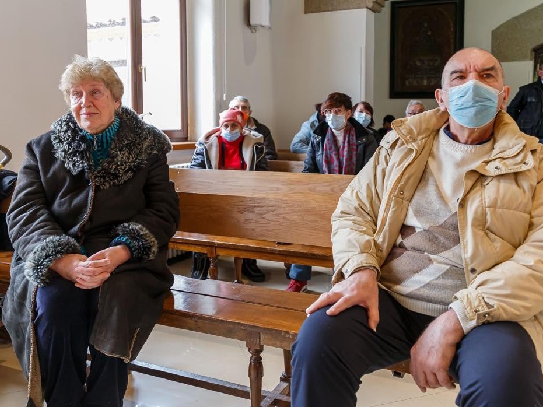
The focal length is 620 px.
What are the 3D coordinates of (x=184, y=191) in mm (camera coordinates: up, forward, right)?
(58, 3002, -427)

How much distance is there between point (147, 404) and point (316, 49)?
5.05 metres

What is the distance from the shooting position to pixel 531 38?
8261mm

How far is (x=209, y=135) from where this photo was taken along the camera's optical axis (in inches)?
167

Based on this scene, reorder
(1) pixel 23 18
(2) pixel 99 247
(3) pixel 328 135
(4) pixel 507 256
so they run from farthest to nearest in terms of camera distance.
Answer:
(3) pixel 328 135 > (1) pixel 23 18 > (2) pixel 99 247 > (4) pixel 507 256

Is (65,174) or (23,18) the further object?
(23,18)

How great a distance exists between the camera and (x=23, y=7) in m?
3.36

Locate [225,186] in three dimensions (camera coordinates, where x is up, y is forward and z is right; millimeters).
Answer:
(87, 3211, -241)

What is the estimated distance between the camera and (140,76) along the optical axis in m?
4.89

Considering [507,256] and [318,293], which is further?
[318,293]

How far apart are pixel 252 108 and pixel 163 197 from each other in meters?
4.11

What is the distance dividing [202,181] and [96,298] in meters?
1.32

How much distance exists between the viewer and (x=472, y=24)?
8404 millimetres

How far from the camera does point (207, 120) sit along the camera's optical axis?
5490mm

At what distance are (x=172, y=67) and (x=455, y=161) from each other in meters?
4.05

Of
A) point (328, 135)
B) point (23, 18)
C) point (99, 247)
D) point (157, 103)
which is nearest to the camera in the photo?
point (99, 247)

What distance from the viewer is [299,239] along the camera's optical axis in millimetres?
2446

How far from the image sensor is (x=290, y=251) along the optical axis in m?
3.06

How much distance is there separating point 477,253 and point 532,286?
0.16 meters

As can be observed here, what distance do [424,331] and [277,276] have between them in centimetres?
291

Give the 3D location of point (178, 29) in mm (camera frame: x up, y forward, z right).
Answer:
(1529, 5400, -815)

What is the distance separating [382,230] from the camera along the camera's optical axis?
5.94 feet

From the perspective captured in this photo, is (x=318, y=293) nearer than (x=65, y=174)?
No
